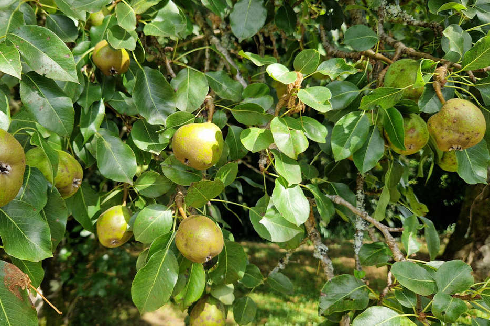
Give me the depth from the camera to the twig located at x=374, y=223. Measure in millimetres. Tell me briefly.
Roughly 482 mm.

